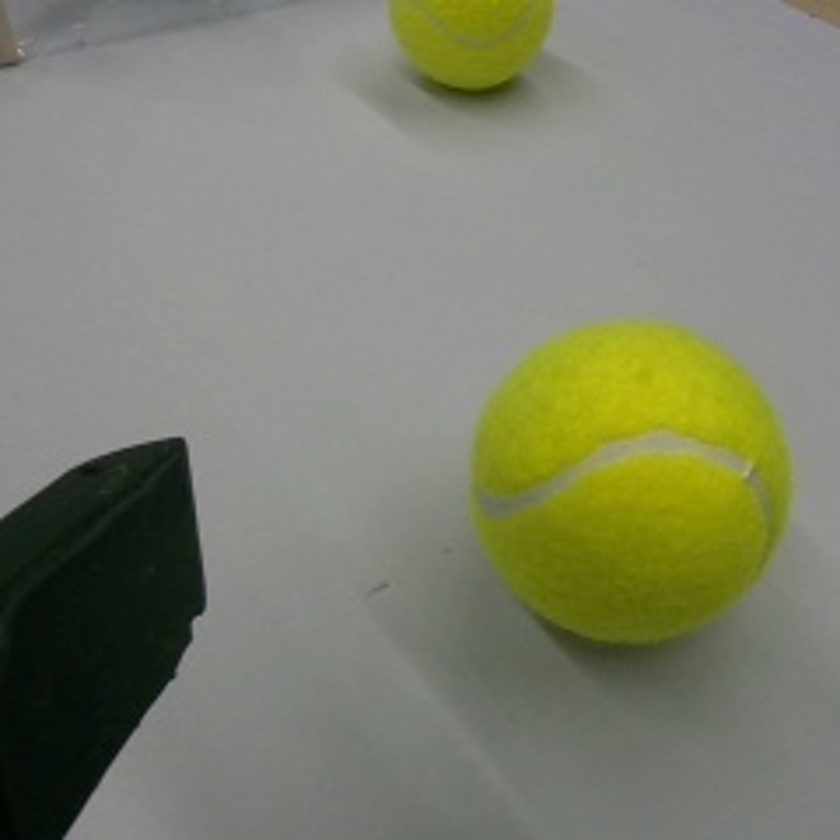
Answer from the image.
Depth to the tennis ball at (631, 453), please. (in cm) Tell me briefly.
From the lens, the tennis ball at (631, 453) is about 13 centimeters away.
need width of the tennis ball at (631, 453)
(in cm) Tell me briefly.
The span of the tennis ball at (631, 453) from edge to edge is 6 centimeters.
